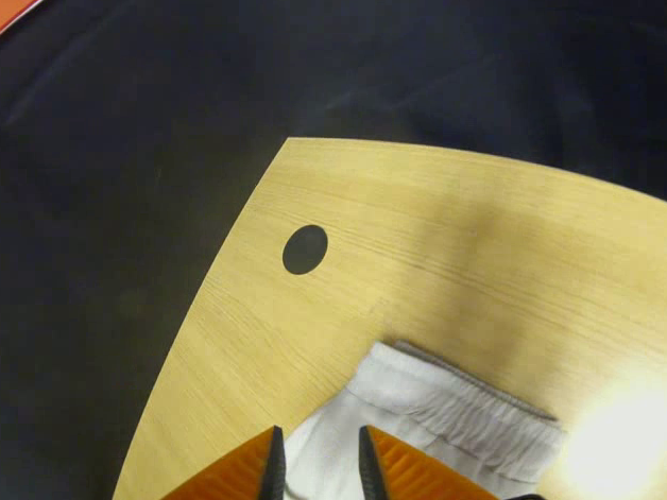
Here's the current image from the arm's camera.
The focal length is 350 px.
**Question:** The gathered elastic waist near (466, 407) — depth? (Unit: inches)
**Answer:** Depth: 7 inches.

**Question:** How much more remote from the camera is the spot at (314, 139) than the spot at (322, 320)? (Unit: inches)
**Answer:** Looks like 6 inches.

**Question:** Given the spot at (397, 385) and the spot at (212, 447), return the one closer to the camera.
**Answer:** I'd say the spot at (397, 385).

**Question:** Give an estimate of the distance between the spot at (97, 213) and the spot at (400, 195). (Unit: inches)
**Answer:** Best guess: 11 inches.

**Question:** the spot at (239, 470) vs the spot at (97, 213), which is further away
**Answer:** The spot at (97, 213) is farther.

